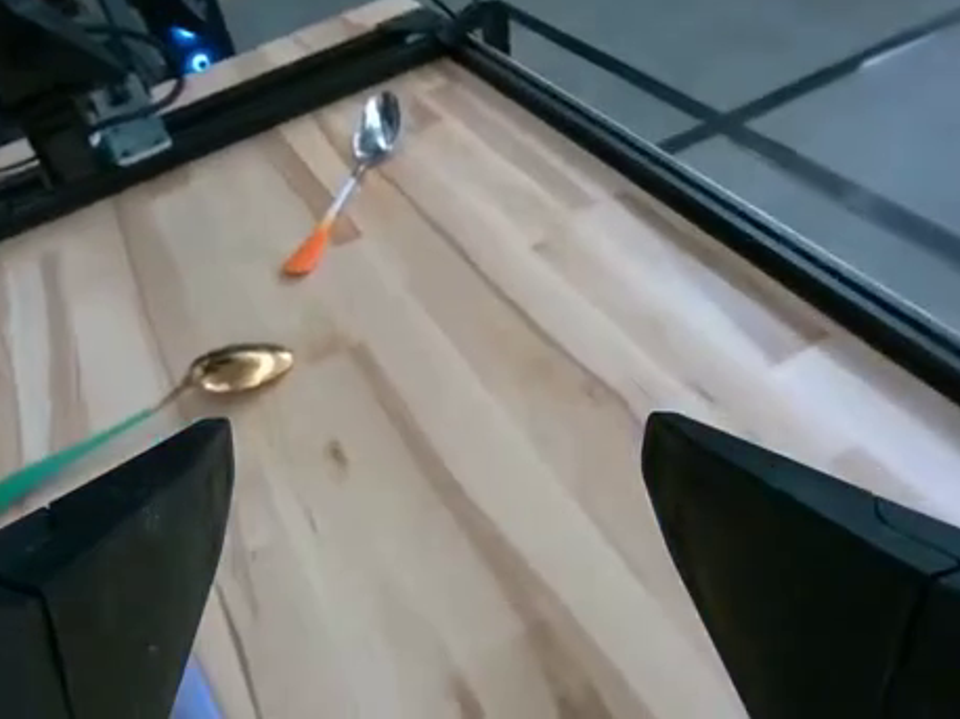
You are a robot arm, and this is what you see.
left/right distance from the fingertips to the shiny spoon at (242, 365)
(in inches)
left: 4 inches

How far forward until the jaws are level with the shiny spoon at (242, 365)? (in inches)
12 inches

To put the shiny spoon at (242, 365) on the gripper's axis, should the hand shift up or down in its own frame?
down

